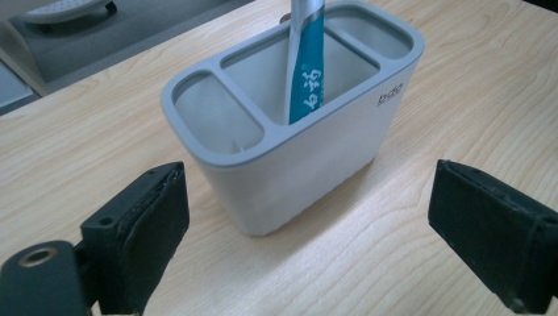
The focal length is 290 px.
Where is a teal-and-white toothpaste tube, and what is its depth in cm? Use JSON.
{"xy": [304, 63], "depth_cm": 16.6}
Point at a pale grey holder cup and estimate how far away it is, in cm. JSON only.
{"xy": [274, 163], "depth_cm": 14.1}
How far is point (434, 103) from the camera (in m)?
0.287
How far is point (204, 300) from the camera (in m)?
0.198
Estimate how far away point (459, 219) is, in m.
0.081
